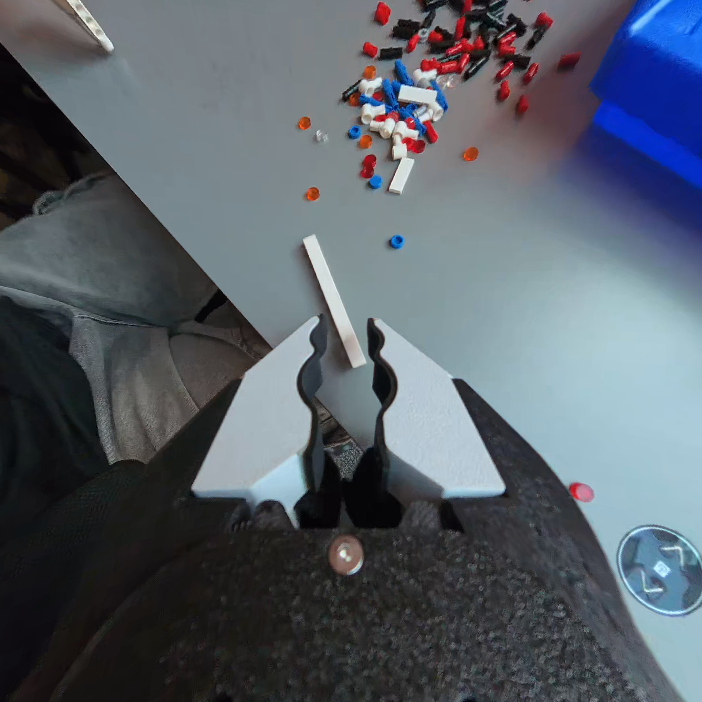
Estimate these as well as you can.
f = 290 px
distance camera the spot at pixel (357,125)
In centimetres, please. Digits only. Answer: 20.1
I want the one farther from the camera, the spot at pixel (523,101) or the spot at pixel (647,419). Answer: spot at pixel (523,101)
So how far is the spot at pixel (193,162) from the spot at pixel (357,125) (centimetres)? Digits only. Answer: 12.0
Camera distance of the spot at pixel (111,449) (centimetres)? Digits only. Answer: 29.9
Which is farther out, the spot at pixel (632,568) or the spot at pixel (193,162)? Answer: spot at pixel (193,162)
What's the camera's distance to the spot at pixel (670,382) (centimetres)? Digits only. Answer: 14.6
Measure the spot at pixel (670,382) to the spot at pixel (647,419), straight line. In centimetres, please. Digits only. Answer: 2.3
